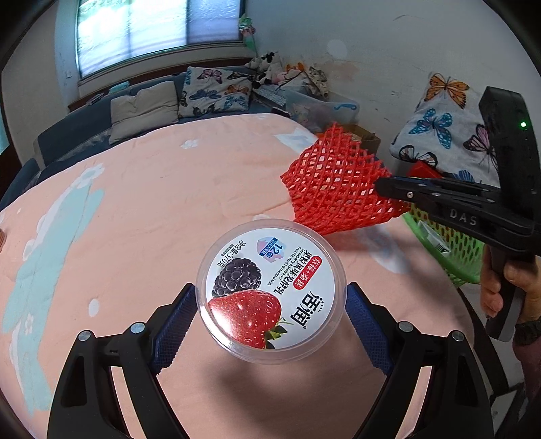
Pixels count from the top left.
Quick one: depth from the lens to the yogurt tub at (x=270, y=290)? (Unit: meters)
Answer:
0.110
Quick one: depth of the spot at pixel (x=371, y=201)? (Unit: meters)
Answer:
0.185
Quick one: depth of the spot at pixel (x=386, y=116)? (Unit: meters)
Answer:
0.886
